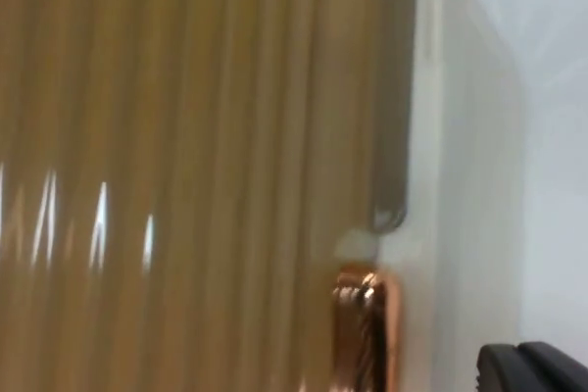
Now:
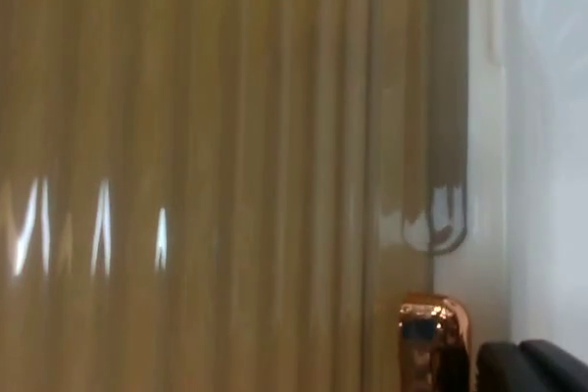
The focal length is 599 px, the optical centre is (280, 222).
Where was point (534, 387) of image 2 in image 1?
on the gripper
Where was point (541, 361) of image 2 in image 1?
on the gripper
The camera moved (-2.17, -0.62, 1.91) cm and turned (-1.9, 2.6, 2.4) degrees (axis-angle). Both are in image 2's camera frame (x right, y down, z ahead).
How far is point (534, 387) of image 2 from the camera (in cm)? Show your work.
In image 1: it moves with the camera, so can't triangulate
Depth ≈ 9.8 cm
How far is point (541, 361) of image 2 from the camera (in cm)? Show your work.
In image 1: it moves with the camera, so can't triangulate
Depth ≈ 10.8 cm
